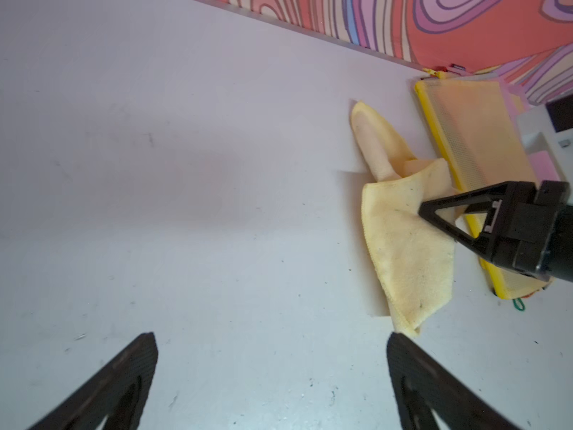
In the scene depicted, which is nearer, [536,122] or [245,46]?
[245,46]

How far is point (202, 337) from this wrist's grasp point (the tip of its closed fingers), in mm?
154

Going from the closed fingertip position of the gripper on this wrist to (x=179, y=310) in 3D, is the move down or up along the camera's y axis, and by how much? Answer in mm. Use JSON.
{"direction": "down", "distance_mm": 34}

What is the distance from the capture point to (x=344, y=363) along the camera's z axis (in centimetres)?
26.3

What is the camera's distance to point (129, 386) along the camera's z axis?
0.076 meters

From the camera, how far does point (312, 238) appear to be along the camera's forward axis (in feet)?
0.938

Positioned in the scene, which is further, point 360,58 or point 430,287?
point 360,58

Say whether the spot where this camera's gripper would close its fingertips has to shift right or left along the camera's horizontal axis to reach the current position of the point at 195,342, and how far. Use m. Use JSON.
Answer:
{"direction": "left", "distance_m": 0.077}

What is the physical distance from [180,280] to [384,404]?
24.8 cm

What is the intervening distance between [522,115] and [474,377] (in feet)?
1.650

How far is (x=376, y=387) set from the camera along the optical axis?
0.270m

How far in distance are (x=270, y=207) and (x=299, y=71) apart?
20.2 centimetres

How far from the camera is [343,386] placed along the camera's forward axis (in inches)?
10.10

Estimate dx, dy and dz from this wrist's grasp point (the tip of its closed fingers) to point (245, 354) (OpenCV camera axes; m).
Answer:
(-0.032, 0.076, 0.134)

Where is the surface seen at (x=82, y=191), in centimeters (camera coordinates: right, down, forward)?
(-19.2, -2.0, 21.0)

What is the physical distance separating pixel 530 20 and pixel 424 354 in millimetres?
616

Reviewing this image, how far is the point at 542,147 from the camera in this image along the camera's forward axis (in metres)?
0.524

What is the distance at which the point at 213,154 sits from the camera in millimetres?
267

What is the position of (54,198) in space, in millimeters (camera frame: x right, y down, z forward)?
(-211, -14, 201)

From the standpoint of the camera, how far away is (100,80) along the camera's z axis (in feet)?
0.791

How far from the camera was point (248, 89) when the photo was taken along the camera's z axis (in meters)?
0.307

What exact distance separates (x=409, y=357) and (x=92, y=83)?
0.340m

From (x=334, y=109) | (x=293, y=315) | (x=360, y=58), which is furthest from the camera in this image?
(x=360, y=58)

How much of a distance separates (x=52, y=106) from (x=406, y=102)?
0.478m

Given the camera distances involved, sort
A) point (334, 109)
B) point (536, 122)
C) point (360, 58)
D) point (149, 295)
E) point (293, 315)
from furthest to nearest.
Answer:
point (536, 122)
point (360, 58)
point (334, 109)
point (293, 315)
point (149, 295)

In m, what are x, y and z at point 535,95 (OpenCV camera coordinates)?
(0.568, -0.257, 0.594)
